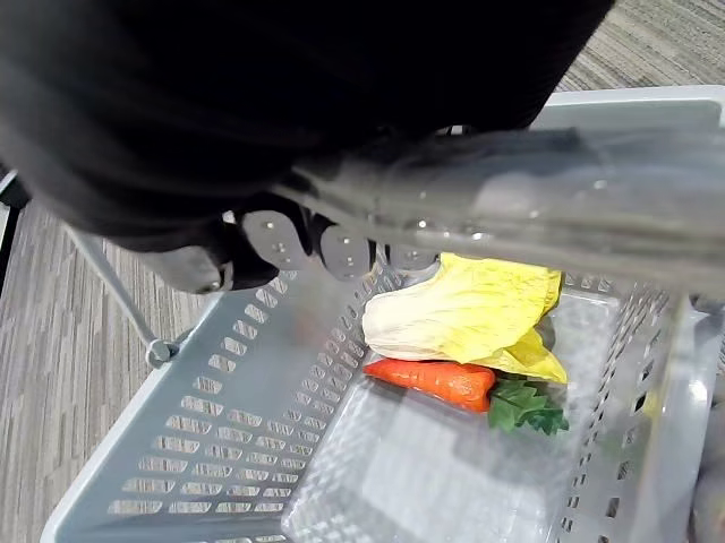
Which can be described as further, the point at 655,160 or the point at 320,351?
the point at 320,351

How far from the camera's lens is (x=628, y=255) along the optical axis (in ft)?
0.141

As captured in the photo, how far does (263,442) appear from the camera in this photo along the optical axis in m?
0.273

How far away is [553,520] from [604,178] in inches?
12.02

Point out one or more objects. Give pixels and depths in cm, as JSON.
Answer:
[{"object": "carrot", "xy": [437, 381], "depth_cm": 29.9}]

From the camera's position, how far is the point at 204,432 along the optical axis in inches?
8.89

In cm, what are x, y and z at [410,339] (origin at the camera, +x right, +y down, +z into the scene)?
(5.1, 4.9, 30.8)

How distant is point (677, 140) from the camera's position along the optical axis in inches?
1.76

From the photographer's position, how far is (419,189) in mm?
55

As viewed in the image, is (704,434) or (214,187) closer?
(214,187)

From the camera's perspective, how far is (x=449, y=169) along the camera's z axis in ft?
0.177

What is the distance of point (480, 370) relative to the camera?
0.280 metres

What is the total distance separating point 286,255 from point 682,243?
0.076 metres

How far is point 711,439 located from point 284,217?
23.6 centimetres

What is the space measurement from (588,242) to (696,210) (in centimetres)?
1.1

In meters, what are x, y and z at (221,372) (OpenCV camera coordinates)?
(-0.086, 0.057, 0.224)

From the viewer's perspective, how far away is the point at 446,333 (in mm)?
280

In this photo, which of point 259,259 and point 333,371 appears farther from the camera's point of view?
point 333,371
